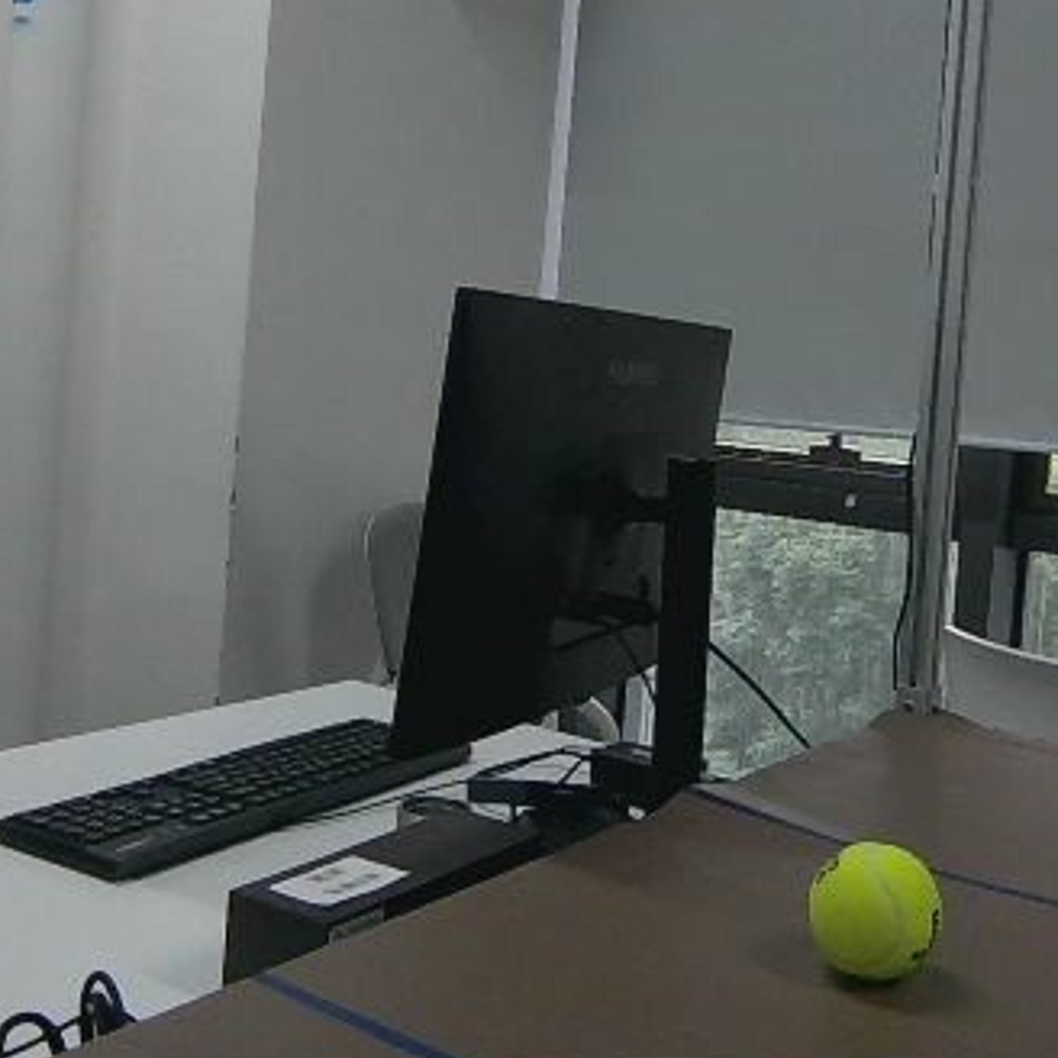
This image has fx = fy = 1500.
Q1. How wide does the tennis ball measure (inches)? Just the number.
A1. 2.6

